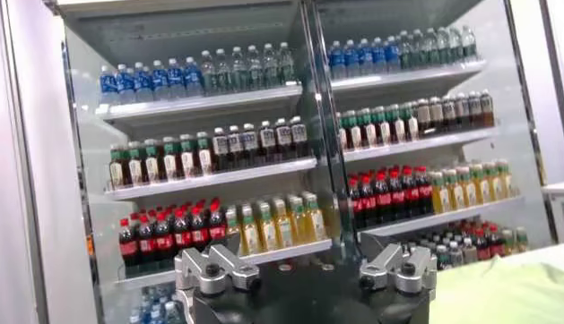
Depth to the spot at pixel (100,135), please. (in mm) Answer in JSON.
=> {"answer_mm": 1261}
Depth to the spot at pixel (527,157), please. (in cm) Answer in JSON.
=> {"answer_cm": 139.4}
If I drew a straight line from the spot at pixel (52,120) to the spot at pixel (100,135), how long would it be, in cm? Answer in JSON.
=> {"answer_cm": 79.1}
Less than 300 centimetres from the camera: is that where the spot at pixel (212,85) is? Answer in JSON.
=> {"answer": true}
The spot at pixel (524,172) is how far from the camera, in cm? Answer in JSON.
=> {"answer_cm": 141.1}
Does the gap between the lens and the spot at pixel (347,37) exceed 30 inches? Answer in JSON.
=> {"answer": true}
